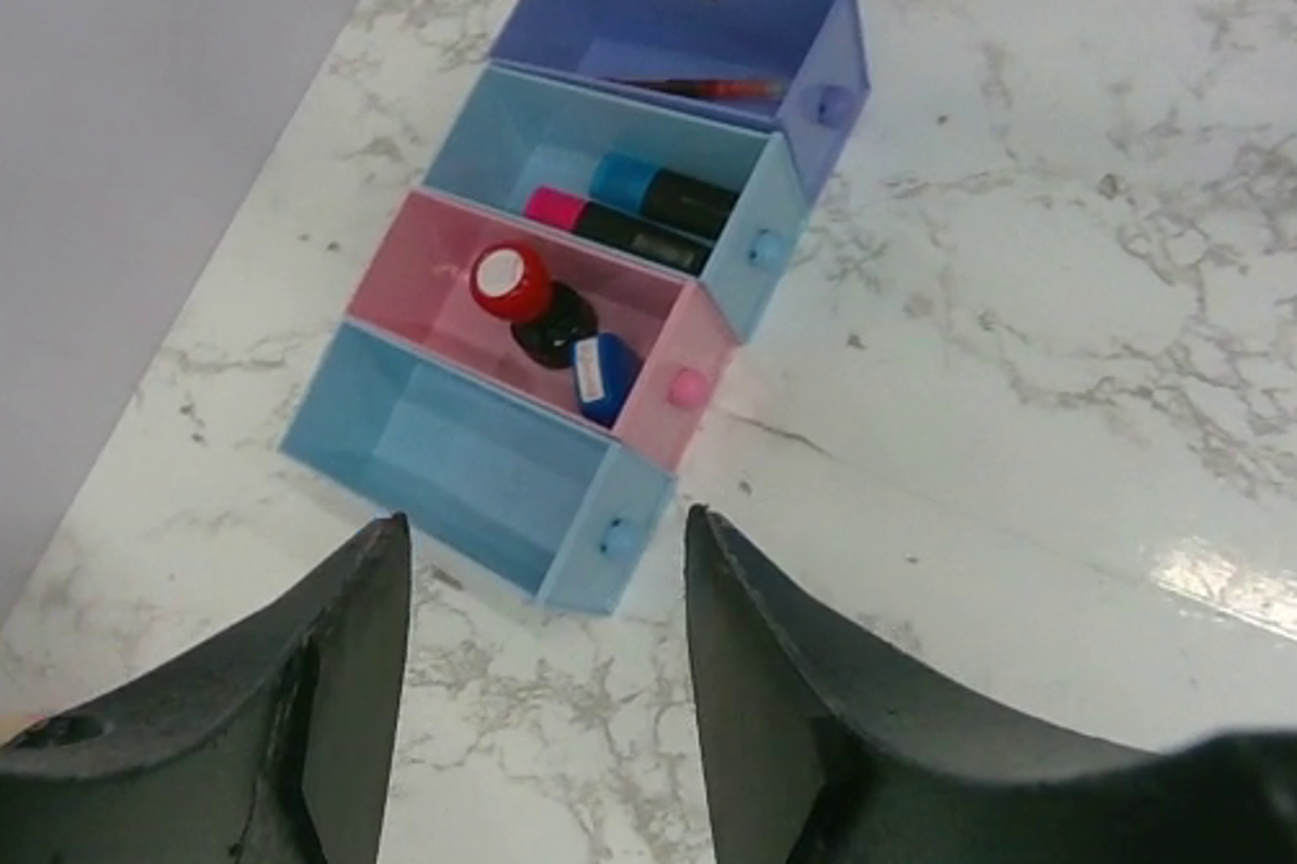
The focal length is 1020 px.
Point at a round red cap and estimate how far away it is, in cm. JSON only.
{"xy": [509, 282], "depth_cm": 45.7}
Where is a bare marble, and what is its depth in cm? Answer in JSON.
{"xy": [1043, 411], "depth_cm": 42.8}
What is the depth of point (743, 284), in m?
0.46
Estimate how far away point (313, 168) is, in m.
0.64
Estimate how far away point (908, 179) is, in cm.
48.2
